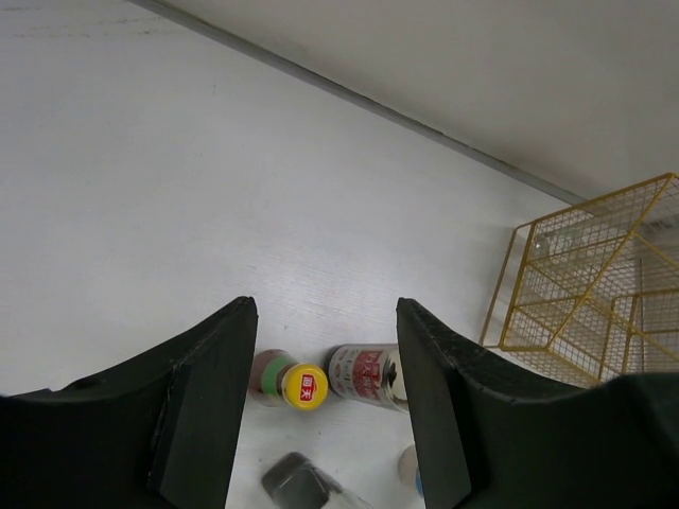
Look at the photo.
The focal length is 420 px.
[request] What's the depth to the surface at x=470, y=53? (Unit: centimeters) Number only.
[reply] 50.5
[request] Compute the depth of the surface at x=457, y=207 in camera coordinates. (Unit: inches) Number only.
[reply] 25.1
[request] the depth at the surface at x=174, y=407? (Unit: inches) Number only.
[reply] 3.1
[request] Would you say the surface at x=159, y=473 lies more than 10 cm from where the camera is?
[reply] No
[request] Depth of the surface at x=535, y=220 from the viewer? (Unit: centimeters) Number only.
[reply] 70.1
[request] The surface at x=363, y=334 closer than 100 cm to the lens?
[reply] Yes
